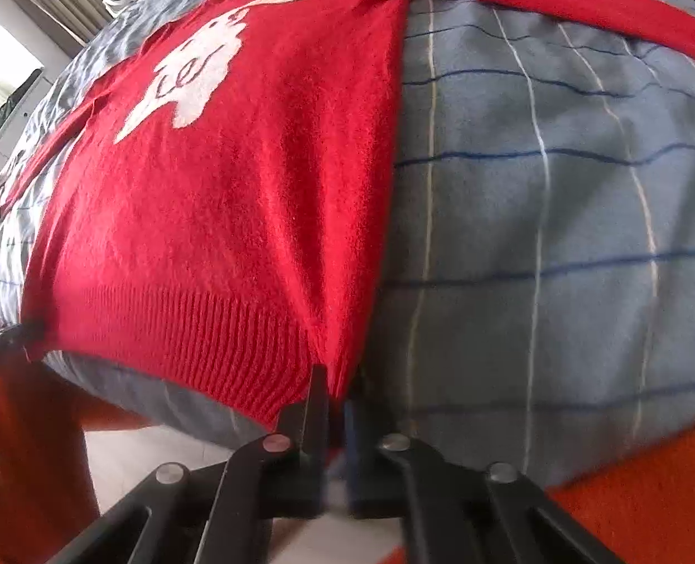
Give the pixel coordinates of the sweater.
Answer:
(217, 211)

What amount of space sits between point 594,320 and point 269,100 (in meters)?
0.194

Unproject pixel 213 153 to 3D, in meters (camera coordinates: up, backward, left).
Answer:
(0.073, -0.174, 0.075)

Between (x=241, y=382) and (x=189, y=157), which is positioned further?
(x=189, y=157)

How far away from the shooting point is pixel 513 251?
0.118 m

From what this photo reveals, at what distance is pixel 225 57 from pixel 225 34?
0.209 feet

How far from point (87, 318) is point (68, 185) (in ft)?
0.555

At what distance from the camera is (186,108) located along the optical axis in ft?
0.673

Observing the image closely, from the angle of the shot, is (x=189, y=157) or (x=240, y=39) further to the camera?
(x=240, y=39)

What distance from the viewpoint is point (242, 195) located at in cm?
15.9

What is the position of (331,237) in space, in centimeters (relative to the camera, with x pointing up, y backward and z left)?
(1.8, -13.5, 0.6)

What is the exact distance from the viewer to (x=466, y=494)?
63 millimetres

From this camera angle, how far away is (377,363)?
0.130m

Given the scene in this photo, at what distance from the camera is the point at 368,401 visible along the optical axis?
0.100m

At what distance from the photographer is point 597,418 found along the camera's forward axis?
0.095 meters

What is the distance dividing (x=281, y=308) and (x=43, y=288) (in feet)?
0.855

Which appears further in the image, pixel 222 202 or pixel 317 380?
pixel 222 202

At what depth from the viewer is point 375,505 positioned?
0.065m
